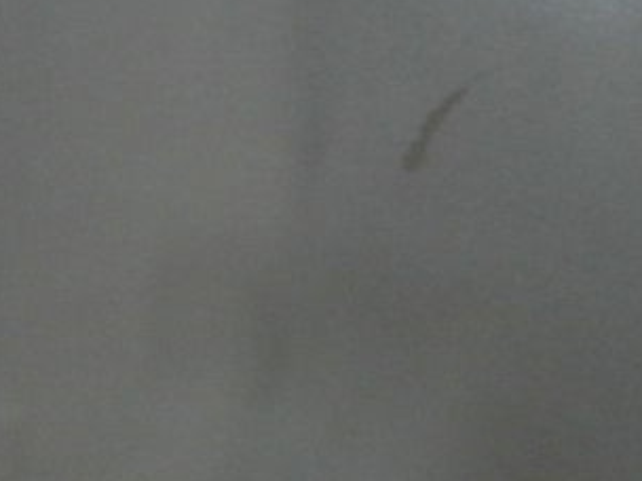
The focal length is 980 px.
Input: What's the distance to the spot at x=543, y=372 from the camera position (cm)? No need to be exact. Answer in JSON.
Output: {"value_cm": 29}
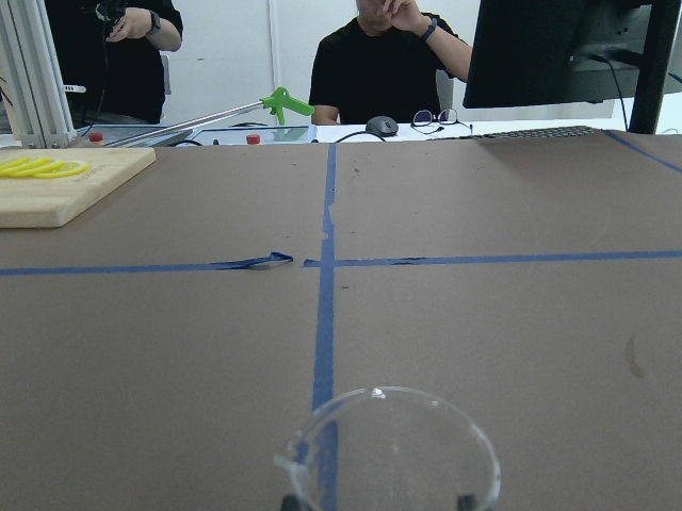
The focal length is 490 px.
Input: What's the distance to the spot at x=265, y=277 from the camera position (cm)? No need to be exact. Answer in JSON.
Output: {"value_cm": 35}
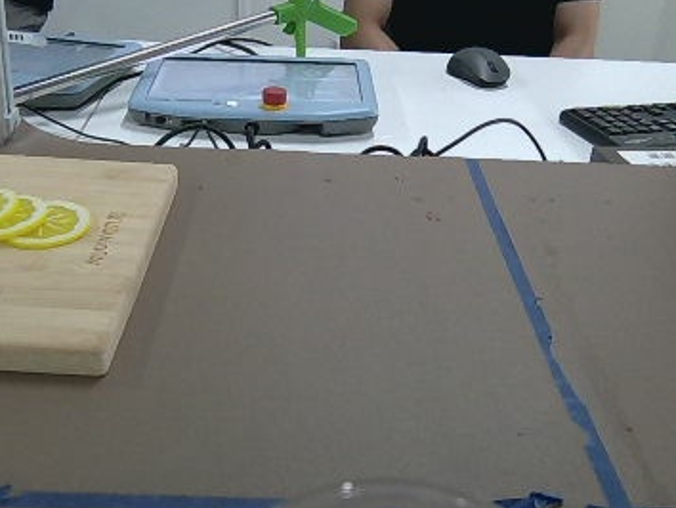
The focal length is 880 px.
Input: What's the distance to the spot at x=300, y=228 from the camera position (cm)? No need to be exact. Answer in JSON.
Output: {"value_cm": 60}
